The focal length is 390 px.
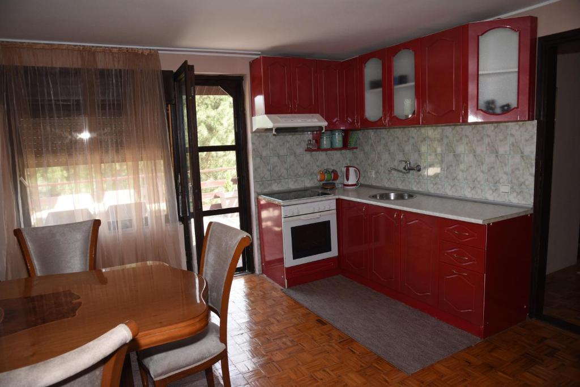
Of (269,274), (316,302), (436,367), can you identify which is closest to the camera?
(436,367)

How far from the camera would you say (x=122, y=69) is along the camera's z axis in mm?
3525

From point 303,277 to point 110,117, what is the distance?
240cm

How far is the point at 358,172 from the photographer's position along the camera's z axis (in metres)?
4.59

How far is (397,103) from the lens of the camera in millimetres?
3699

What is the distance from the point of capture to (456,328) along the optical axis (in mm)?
3014

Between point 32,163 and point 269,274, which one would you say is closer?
point 32,163

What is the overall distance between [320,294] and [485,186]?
5.83ft

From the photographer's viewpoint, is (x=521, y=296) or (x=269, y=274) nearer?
(x=521, y=296)

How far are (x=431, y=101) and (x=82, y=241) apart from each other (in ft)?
9.53

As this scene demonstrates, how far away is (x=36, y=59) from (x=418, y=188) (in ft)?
12.0

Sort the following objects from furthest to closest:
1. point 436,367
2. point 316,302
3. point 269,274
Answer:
point 269,274 → point 316,302 → point 436,367

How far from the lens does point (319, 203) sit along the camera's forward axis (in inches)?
159

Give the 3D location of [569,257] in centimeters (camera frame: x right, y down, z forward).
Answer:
(293, 67, 413)

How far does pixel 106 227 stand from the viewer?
356 centimetres

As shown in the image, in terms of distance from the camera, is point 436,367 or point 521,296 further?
point 521,296

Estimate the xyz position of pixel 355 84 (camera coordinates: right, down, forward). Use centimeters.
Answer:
(70, -117, 424)

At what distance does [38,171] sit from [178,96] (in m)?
1.33

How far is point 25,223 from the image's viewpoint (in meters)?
3.30

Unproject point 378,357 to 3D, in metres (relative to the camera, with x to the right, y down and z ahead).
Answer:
(0.61, 1.13, 2.70)

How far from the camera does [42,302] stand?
1.82 meters

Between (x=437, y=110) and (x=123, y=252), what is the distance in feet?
9.99

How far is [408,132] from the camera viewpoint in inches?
160
